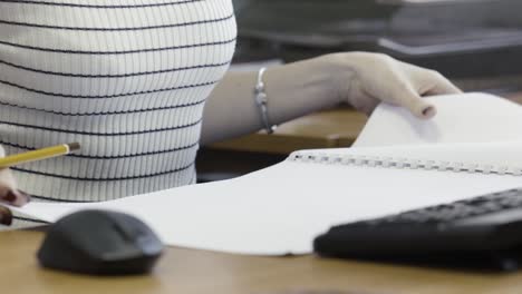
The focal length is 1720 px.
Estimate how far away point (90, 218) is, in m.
1.240
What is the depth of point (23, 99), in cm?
170.6
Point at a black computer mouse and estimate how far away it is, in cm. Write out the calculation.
Pixel: (100, 244)
Opposite edges: (42, 243), (163, 246)
Size in pixels = sqrt((163 - 42)^2 + (246 - 243)^2) = 121 px
Actual size: about 8.7 cm
Distance = focal length * actual size / size in pixels = 1720 * 8.7 / 121 = 123.7 cm
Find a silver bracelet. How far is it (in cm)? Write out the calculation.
Pixel: (263, 101)
Opposite edges: (259, 70), (268, 133)
Size in pixels = sqrt((268 - 259)^2 + (133 - 70)^2) = 64 px
Actual size: about 7.1 cm
Distance = focal length * actual size / size in pixels = 1720 * 7.1 / 64 = 190.8 cm
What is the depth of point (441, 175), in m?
1.475
